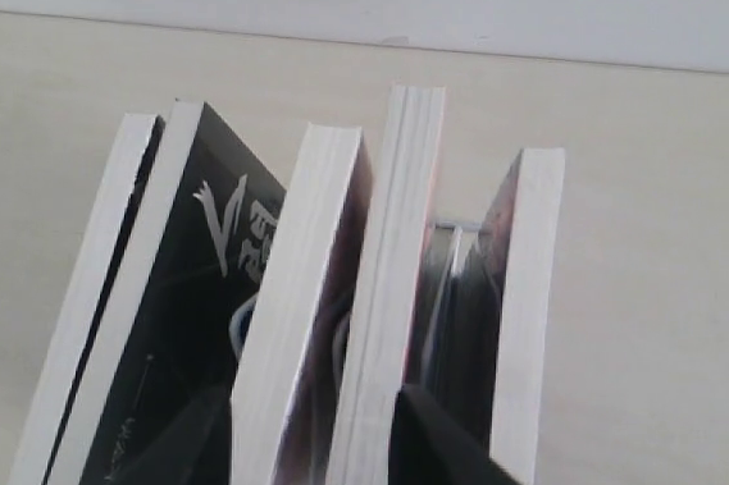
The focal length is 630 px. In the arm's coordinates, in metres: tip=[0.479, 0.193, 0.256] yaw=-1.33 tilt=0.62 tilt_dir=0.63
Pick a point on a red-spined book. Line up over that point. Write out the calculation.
Red-spined book: pixel (402, 265)
Going straight down, the gripper lands at: (360, 422)
Error right in the picture ≈ 0.011 m
Error up in the picture ≈ 0.042 m
Picture right, in the arm's axes = (cos(yaw), sin(yaw)) = (cos(-1.33), sin(-1.33)) = (0.238, -0.971)
Picture up, in the arm's axes = (-sin(yaw), cos(yaw)) = (0.971, 0.238)
Move = error right × picture right + error up × picture up = 0.011 × (0.238, -0.971) + 0.042 × (0.971, 0.238) = (0.043, -0.001) m
Target = tip + move = (0.479, 0.193) + (0.043, -0.001) = (0.522, 0.192) m
Length of the move = √(0.043² + (-0.001)²) = 0.043 m
Lined up before moving (within 0.02 m)? 0.043 ≥ 0.02, so no
